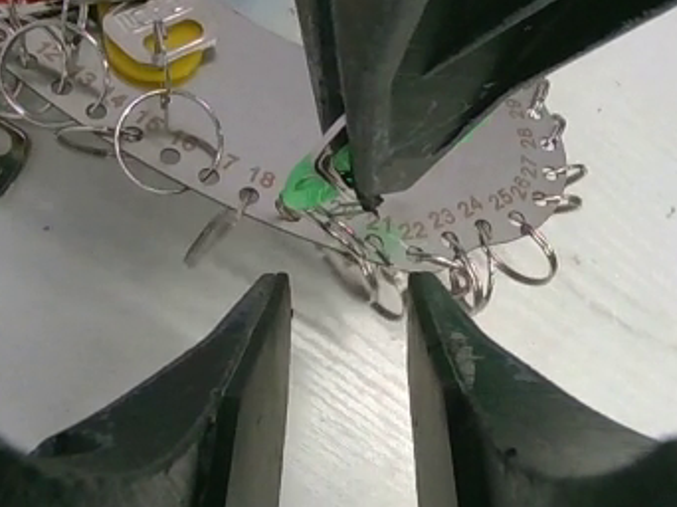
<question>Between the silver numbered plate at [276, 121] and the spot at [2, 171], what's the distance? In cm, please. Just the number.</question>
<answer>6.4</answer>
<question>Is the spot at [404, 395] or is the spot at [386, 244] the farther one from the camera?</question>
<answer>spot at [404, 395]</answer>
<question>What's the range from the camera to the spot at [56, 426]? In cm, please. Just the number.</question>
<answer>17.2</answer>
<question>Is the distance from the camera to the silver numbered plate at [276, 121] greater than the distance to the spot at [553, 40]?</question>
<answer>Yep.</answer>
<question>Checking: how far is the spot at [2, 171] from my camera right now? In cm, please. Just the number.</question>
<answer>17.8</answer>
